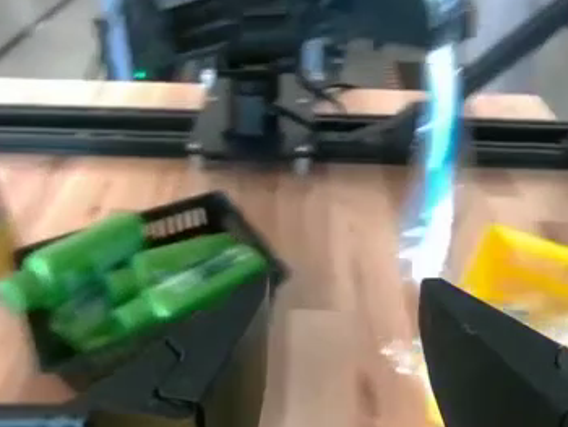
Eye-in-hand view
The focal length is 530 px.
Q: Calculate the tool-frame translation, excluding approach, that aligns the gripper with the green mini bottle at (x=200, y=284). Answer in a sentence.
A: Aligning the claw with the green mini bottle at (x=200, y=284) in the tool frame takes 7 centimeters to the left and 10 centimeters down.
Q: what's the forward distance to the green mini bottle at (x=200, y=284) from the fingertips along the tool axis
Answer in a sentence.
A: The axial distance from the jaws to the green mini bottle at (x=200, y=284) is 20 centimeters.
